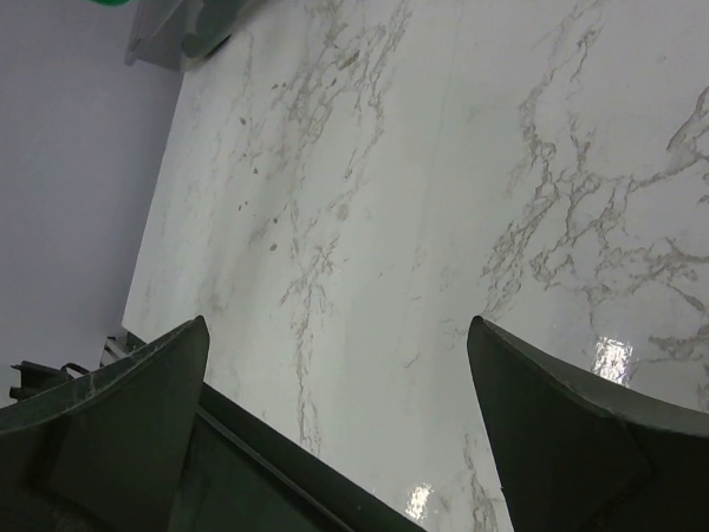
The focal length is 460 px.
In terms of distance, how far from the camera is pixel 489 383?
0.13 metres

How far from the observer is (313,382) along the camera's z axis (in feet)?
1.06

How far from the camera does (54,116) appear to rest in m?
0.69

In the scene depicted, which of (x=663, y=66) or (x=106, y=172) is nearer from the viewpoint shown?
(x=663, y=66)

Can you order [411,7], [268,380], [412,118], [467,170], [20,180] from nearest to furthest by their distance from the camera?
1. [467,170]
2. [412,118]
3. [411,7]
4. [268,380]
5. [20,180]

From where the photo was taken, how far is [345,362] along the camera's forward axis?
0.30m

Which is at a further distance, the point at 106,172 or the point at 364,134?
the point at 106,172

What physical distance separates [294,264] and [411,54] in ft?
0.58

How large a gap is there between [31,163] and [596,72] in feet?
2.47

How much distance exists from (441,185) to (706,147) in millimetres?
127

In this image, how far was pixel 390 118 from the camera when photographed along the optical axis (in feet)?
1.06

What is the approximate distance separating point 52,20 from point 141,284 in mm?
417

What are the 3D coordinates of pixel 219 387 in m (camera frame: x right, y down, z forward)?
(-0.126, 0.113, 0.427)

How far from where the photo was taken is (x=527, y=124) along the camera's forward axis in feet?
0.78

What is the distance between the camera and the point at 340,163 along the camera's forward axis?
35.5 centimetres

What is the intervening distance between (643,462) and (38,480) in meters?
0.09

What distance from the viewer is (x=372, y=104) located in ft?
1.12

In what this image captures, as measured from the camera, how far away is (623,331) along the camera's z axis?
0.602ft

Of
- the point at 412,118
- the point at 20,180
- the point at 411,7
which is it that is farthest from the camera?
the point at 20,180

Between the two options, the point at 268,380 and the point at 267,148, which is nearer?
the point at 268,380

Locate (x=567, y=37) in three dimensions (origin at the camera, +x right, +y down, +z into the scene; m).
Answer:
(0.106, -0.114, 0.231)

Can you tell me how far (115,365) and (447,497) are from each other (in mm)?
182

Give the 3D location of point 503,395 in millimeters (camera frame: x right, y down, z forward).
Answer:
(38, 33, 119)
